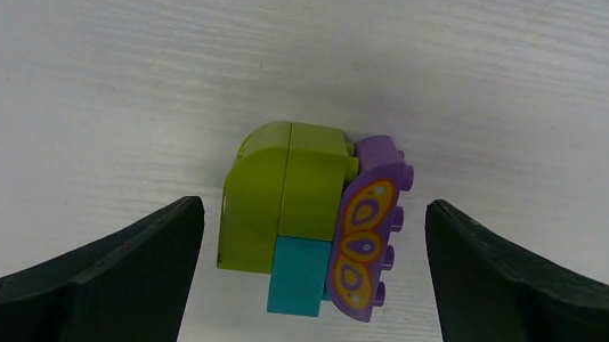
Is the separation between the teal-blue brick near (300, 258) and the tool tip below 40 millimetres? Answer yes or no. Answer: yes
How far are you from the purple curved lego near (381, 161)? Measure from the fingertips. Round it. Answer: 3 centimetres
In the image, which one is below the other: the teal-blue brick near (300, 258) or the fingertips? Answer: the teal-blue brick near (300, 258)
